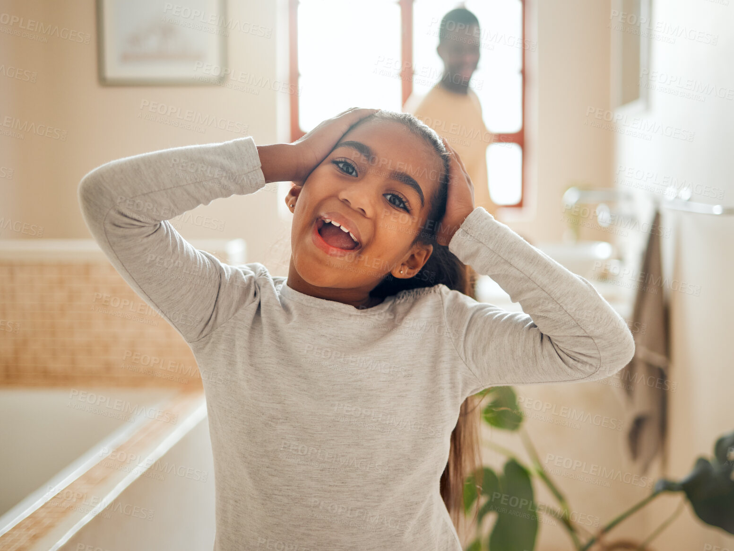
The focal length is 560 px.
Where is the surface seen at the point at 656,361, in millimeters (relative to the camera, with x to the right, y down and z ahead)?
(841, 249, 1598)

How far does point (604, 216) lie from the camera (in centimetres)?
193

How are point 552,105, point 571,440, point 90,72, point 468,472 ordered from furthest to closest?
point 552,105 → point 90,72 → point 571,440 → point 468,472

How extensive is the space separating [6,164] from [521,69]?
7.79 ft

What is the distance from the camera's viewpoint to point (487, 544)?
1.34m

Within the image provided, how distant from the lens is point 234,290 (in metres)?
0.71

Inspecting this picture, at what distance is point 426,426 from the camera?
68cm

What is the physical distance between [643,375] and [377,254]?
1.23 m

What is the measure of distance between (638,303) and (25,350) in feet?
5.67

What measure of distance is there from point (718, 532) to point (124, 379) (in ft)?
5.07

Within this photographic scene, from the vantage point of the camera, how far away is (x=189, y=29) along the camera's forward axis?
243cm

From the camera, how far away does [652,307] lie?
5.22ft

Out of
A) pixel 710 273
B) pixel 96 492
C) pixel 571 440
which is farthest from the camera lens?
pixel 571 440

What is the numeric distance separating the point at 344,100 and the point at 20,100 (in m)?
1.28

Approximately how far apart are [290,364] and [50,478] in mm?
968

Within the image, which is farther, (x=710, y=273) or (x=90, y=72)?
(x=90, y=72)

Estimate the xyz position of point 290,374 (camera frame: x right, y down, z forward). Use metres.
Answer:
(-0.09, 0.12, 0.67)

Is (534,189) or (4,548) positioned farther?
(534,189)

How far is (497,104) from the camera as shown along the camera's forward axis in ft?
9.60

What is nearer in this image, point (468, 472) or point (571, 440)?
point (468, 472)

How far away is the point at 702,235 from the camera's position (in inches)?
55.1

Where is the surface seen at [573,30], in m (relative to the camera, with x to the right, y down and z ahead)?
(1.02, -1.21, 2.72)

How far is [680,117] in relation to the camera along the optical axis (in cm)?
161
